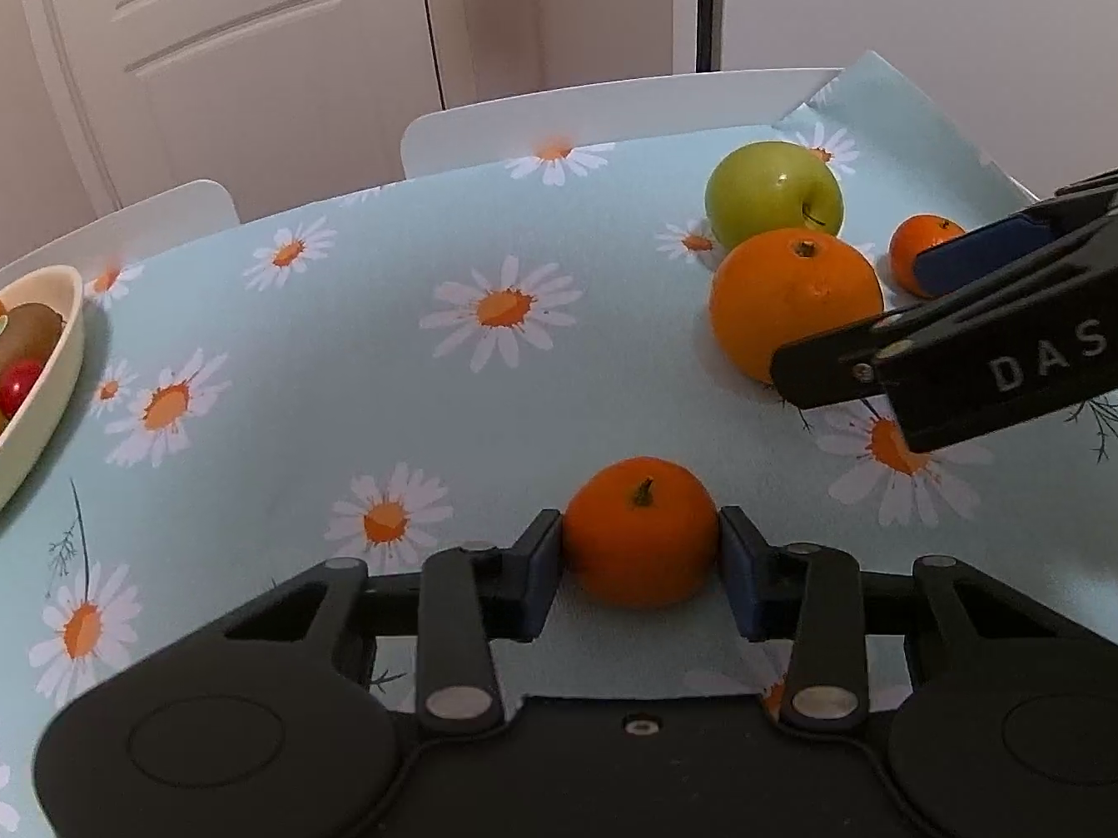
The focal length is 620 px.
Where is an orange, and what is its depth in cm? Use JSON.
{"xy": [786, 285], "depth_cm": 18.4}
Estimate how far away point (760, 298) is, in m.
0.186
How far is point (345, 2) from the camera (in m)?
0.870
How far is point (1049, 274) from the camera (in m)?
0.089
